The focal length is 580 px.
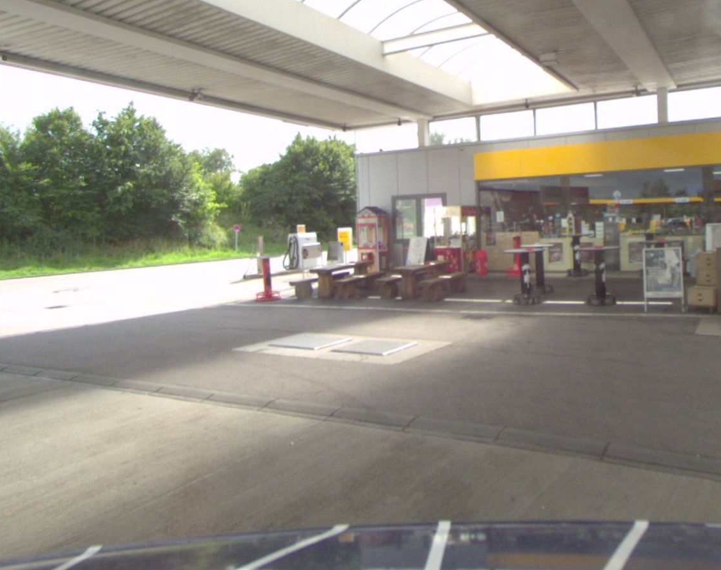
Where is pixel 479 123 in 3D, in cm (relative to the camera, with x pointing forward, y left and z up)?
(1699, -367, 488)

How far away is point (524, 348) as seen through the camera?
8.11 metres

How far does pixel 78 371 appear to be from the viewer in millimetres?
8488

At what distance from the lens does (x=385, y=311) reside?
12.7m

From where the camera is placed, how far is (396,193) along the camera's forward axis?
1858cm

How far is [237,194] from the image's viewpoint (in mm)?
41499

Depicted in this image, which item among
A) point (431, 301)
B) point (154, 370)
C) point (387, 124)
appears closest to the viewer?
point (154, 370)

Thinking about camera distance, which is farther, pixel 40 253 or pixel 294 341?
pixel 40 253

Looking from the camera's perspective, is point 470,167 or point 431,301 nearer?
point 431,301

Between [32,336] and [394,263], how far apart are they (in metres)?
9.91

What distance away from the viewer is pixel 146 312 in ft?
51.0

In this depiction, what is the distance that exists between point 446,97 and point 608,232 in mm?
5697

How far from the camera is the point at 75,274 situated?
91.9 ft

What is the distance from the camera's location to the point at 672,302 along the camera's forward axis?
936 cm

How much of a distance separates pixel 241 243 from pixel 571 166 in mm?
26375

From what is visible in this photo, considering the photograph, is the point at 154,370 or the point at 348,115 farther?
the point at 348,115

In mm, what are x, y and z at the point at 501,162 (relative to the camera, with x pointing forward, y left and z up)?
(16249, -4118, 3545)

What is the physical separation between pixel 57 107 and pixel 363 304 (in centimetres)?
2614

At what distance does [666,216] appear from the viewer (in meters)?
21.0

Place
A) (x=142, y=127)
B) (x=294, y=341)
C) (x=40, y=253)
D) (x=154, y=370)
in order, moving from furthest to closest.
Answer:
(x=142, y=127) > (x=40, y=253) > (x=294, y=341) > (x=154, y=370)

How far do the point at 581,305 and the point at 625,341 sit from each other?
359 cm

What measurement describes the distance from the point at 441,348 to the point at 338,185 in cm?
3624

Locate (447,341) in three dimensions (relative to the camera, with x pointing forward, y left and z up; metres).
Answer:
(8.99, -1.38, -0.87)
